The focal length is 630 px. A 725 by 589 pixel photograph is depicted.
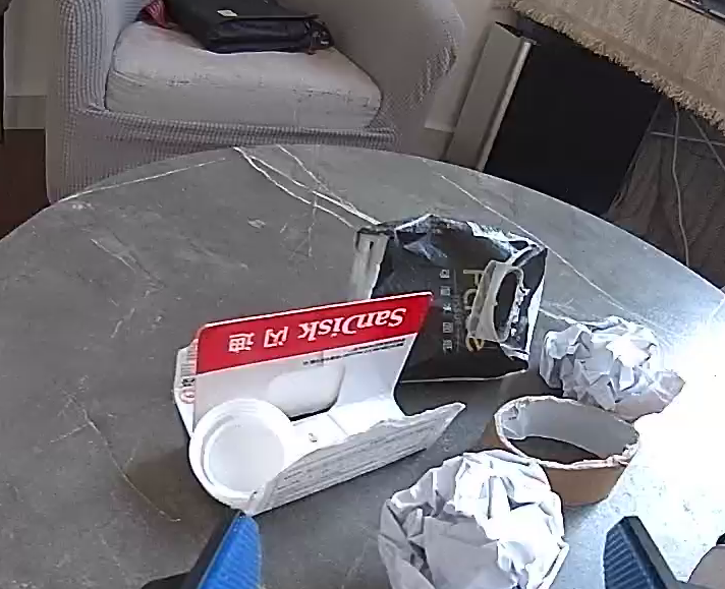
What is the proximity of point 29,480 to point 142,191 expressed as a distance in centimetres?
18.2

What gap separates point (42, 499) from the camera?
15.9 cm

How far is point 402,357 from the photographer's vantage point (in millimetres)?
212

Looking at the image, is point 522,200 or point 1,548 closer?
point 1,548

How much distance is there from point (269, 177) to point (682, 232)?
1.489 metres

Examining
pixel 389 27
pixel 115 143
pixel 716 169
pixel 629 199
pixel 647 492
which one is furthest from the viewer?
pixel 629 199

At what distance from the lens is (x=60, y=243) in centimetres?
25.9

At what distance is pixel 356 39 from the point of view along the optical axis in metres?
1.175

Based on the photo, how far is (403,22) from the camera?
1048 millimetres

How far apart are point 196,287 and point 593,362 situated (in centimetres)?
16.4

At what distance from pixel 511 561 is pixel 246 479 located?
0.256ft

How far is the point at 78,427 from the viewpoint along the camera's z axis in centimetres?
18.4

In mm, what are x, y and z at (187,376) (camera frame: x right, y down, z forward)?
(-59, 27, 203)

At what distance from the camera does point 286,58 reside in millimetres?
1115

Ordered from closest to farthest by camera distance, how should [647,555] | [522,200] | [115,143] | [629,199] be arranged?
[647,555] → [522,200] → [115,143] → [629,199]

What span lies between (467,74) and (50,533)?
68.00 inches

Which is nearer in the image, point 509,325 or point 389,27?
point 509,325

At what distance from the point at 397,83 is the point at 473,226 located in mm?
915

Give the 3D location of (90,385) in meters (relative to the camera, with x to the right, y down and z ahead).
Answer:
(-0.094, 0.029, 0.200)

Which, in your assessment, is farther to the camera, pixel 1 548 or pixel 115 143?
pixel 115 143

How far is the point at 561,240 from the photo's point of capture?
0.380 metres

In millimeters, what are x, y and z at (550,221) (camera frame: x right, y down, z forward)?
(123, -50, 401)

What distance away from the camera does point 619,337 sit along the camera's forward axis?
24.0cm
